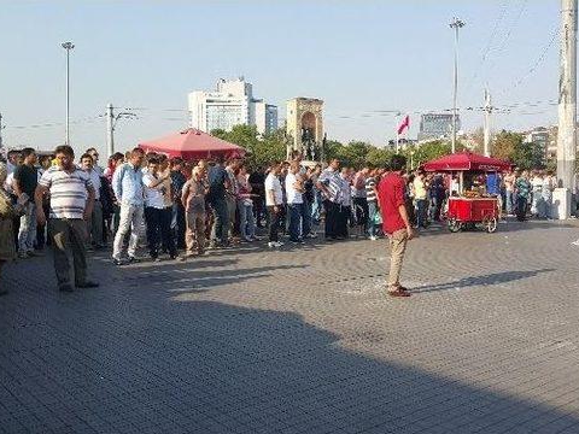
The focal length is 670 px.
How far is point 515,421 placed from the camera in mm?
4780

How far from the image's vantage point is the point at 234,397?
513 cm

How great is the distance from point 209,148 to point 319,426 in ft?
42.4

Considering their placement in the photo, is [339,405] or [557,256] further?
[557,256]

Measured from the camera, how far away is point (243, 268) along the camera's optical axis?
11.3m

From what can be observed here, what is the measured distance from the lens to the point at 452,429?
4609mm

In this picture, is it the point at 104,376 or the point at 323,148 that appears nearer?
the point at 104,376

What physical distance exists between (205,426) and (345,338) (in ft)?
8.58

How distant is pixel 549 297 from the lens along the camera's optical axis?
360 inches

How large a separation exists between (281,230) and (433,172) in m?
5.87

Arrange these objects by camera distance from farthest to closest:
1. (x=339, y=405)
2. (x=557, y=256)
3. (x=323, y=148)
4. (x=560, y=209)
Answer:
(x=323, y=148) > (x=560, y=209) > (x=557, y=256) > (x=339, y=405)

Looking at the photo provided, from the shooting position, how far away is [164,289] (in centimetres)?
935

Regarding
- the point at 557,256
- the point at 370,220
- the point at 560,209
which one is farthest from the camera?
the point at 560,209

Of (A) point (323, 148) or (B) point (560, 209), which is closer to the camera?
(B) point (560, 209)

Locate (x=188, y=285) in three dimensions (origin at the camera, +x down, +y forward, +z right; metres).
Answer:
(0.99, 9.77, -1.46)

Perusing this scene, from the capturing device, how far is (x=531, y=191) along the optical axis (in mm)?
24313

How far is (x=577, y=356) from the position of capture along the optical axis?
6412mm

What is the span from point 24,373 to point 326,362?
258 centimetres

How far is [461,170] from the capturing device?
1915cm

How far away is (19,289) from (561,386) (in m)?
7.06

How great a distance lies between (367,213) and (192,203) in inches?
252

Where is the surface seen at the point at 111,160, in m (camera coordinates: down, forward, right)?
(-1.22, 14.67, -3.87)

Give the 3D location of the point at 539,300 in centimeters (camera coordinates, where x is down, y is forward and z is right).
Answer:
(111, 891, 333)
